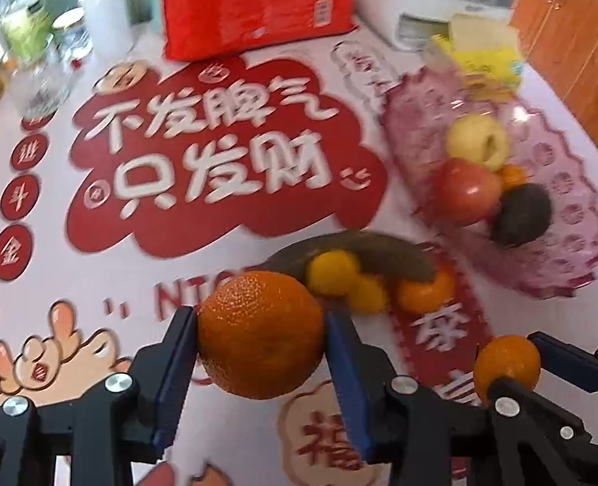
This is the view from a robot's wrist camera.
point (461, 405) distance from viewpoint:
7 cm.
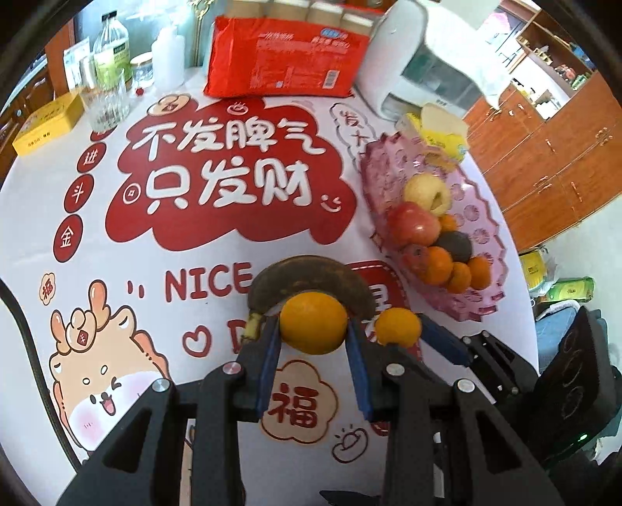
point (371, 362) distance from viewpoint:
8 cm.
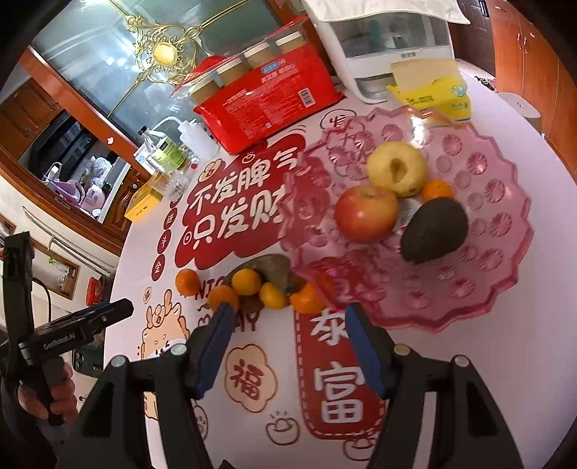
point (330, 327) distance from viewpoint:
23 cm.
